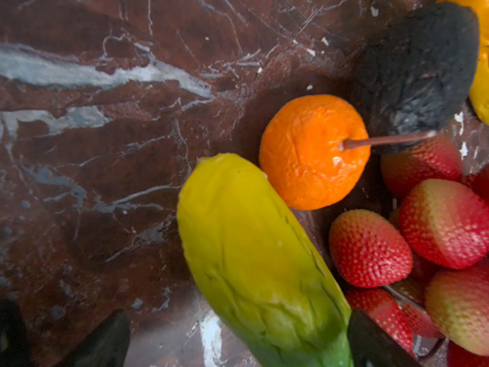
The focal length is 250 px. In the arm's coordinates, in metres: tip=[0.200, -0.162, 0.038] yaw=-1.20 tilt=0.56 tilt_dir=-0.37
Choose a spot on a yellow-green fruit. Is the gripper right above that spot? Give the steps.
Yellow-green fruit: pixel (249, 253)
Going straight down, the gripper lands at: (235, 326)
Gap right in the image ≈ 0.001 m
Gap up in the image ≈ 0.028 m
Image right, in the arm's axes = (cos(yaw), sin(yaw)) = (cos(-1.20), sin(-1.20)) = (0.362, -0.932)
Image up, in the arm's axes = (-sin(yaw), cos(yaw)) = (0.932, 0.362)
Move = gap right × image right + gap up × image up = 0.001 × (0.362, -0.932) + 0.028 × (0.932, 0.362) = (0.026, 0.009) m
New position = tip + move = (0.200, -0.162) + (0.026, 0.009) = (0.226, -0.153) m
Length of the move = √(0.026² + 0.009²) = 0.028 m
Lined up (within 0.02 m)? 0.028 ≥ 0.02, so no
